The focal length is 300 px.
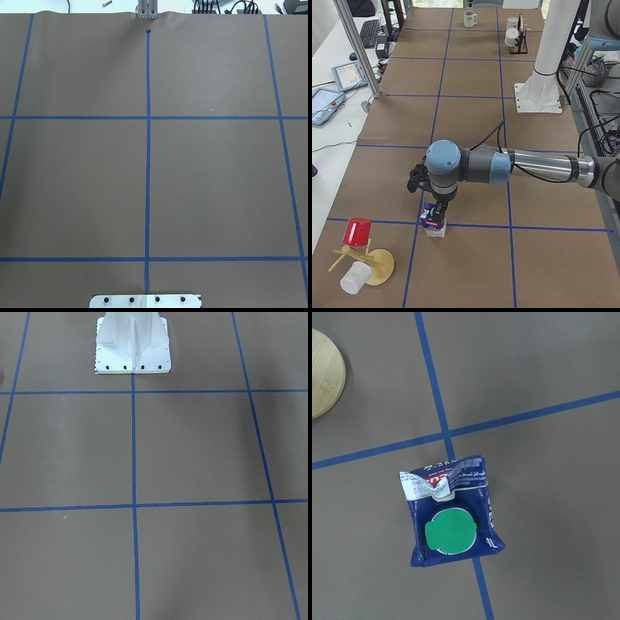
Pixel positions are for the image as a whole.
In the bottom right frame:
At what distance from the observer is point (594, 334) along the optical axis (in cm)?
42.2

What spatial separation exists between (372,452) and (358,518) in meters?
0.090

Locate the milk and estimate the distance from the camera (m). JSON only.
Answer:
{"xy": [452, 511], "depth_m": 0.205}

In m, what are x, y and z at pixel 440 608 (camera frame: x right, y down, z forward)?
(-0.033, 0.187, 0.390)

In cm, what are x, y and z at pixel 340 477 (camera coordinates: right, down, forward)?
(-16.9, 1.6, 39.2)

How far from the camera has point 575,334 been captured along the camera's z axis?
0.421 meters

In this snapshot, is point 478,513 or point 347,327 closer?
point 478,513

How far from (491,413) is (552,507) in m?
0.152

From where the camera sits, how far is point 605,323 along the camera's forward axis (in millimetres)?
424

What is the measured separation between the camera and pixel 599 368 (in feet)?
1.376

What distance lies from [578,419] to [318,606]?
1.400 feet

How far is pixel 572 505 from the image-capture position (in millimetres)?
406

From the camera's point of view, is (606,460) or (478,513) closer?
(478,513)

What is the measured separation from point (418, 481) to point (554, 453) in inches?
10.19

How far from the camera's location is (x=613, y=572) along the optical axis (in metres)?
0.404

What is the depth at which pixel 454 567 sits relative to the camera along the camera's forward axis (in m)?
0.394

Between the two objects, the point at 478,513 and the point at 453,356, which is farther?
the point at 453,356

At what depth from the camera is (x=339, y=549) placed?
38.7cm
